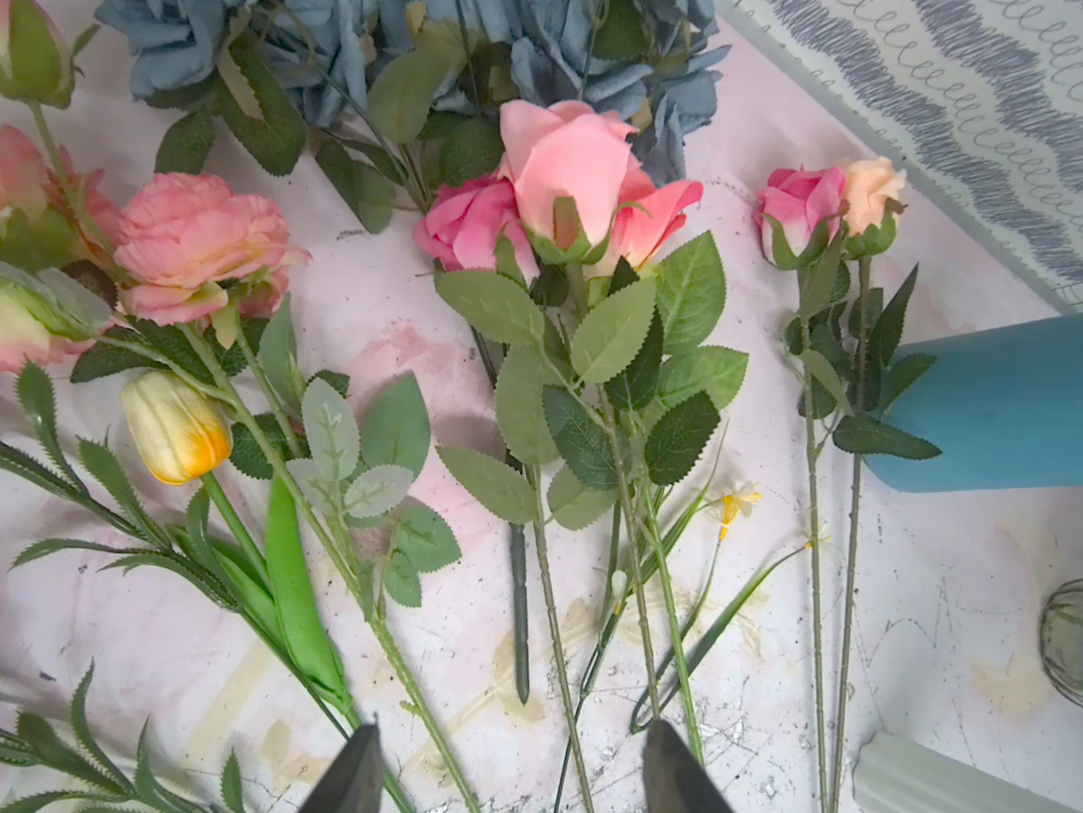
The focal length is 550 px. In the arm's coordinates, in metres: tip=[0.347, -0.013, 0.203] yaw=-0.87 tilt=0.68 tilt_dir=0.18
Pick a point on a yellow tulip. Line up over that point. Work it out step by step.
Yellow tulip: at (176, 429)
Where the gripper would land: (377, 606)
Offset right in the picture ≈ -0.080 m
Offset up in the picture ≈ 0.070 m
Picture right, in the arm's axes = (cos(yaw), sin(yaw)) = (cos(-0.87), sin(-0.87)) = (0.645, -0.764)
Picture up, in the arm's axes = (-sin(yaw), cos(yaw)) = (0.764, 0.645)
Move = offset right * picture right + offset up * picture up = -0.080 * (0.645, -0.764) + 0.070 * (0.764, 0.645) = (0.002, 0.106) m
New position = tip + move = (0.347, -0.013) + (0.002, 0.106) = (0.349, 0.093) m
Distance to move = sqrt(0.002^2 + 0.106^2) = 0.106 m
Lined up before the move (within 0.02 m)? 0.106 >= 0.02, so no
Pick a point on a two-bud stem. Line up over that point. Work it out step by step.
Two-bud stem: at (829, 201)
Where the gripper would land: (377, 606)
Offset right in the picture ≈ 0.258 m
Offset up in the picture ≈ 0.211 m
Picture right, in the arm's axes = (cos(yaw), sin(yaw)) = (cos(-0.87), sin(-0.87)) = (0.645, -0.764)
Picture up, in the arm's axes = (-sin(yaw), cos(yaw)) = (0.764, 0.645)
Move = offset right * picture right + offset up * picture up = 0.258 * (0.645, -0.764) + 0.211 * (0.764, 0.645) = (0.328, -0.061) m
New position = tip + move = (0.347, -0.013) + (0.328, -0.061) = (0.675, -0.074) m
Distance to move = sqrt(0.328^2 + (-0.061)^2) = 0.334 m
Lined up before the move (within 0.02 m)? 0.334 >= 0.02, so no
